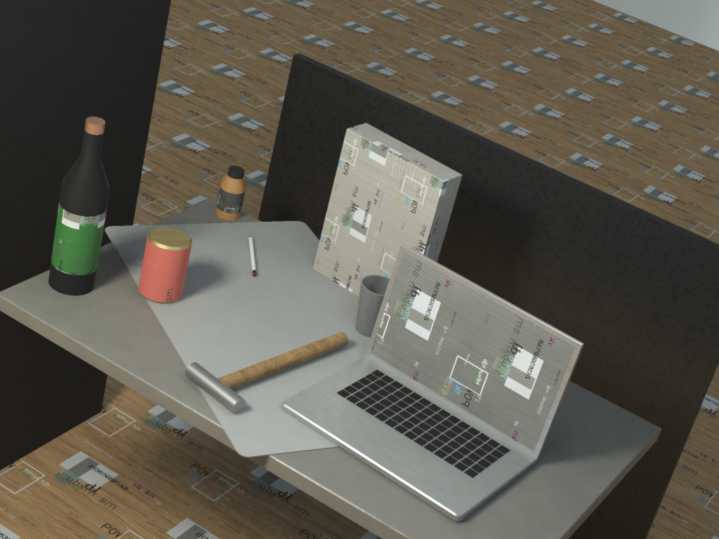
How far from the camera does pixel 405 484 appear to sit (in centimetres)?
212.6

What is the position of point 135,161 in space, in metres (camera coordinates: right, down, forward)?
(-0.441, -0.214, 2.860)

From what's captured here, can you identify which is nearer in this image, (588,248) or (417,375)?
(417,375)

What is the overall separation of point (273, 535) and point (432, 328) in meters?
0.832

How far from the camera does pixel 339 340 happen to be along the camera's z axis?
2405 mm

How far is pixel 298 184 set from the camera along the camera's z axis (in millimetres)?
2941

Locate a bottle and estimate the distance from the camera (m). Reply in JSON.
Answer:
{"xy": [81, 217], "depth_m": 2.313}

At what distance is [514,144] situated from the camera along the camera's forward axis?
5.024 m

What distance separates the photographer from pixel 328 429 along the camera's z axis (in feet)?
7.208

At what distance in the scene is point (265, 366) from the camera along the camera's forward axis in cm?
228.3

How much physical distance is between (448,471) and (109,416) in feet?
3.970

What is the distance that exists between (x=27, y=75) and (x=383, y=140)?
615 millimetres

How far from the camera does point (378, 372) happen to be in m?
2.364

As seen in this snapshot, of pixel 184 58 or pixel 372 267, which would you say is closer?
pixel 372 267

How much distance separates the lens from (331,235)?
2.589m

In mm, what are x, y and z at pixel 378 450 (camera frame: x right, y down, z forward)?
(28, 272, 2177)

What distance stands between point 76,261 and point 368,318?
494mm
